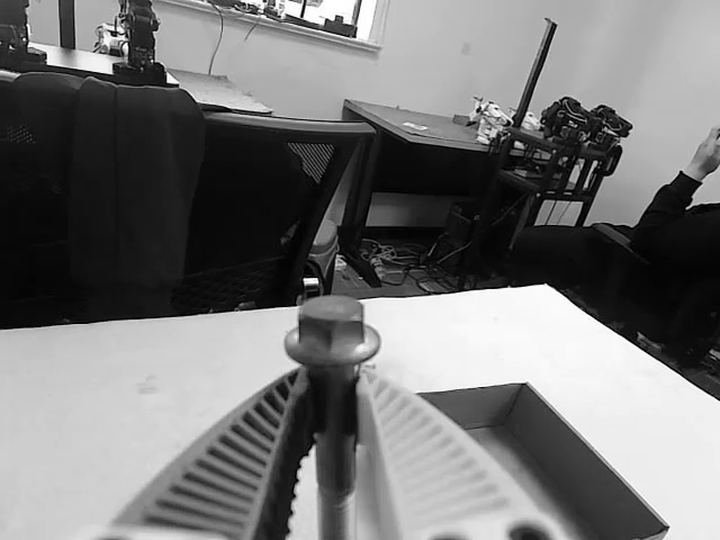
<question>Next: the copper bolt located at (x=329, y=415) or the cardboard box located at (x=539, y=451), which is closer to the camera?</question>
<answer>Should be the copper bolt.</answer>
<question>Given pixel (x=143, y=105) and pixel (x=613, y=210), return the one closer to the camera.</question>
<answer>It's pixel (x=143, y=105).</answer>
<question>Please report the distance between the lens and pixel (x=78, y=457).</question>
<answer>Depth: 347 mm.</answer>
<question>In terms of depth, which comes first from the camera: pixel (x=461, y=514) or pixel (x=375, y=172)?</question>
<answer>Pixel (x=461, y=514), I think.</answer>
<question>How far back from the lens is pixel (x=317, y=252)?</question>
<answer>1476 mm, roughly.</answer>
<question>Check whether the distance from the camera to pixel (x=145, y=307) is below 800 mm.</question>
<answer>Yes</answer>
